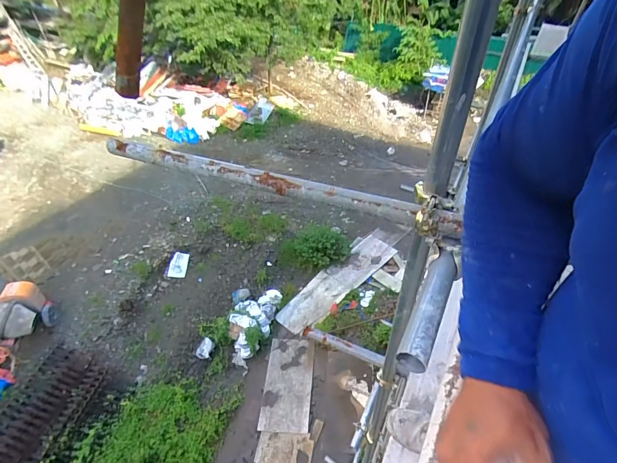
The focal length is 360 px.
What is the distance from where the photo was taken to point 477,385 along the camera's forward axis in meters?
0.350

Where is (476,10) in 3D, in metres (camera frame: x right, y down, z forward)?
(0.248, -0.325, 0.527)

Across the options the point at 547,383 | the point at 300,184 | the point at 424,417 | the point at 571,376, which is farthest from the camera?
the point at 424,417

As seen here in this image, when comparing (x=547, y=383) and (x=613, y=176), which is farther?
(x=547, y=383)

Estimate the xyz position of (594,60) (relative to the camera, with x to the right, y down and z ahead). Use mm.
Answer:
(213, -127, 267)

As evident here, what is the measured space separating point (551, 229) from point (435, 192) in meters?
0.397

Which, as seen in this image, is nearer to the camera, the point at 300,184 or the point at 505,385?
the point at 505,385

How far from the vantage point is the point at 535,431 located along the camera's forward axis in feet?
1.020

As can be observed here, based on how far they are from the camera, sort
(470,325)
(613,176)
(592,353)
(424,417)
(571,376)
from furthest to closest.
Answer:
(424,417), (470,325), (571,376), (592,353), (613,176)

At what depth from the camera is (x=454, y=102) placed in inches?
23.98

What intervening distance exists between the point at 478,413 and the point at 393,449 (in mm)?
1009

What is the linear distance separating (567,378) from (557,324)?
0.044m

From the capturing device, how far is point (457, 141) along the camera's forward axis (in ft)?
2.133

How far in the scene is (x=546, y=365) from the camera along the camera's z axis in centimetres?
32.6

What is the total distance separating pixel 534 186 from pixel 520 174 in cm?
1.6

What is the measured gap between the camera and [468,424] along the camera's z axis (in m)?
0.329

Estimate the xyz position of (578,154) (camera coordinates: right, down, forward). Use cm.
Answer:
(23.1, -6.6, 30.6)

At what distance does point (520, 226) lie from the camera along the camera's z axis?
0.358m

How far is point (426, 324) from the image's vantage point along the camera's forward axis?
57.5 cm

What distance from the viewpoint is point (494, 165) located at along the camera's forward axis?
1.190 feet

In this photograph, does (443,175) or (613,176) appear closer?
(613,176)

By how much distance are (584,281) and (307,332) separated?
139.5 cm

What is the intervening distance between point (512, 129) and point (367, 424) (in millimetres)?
1881
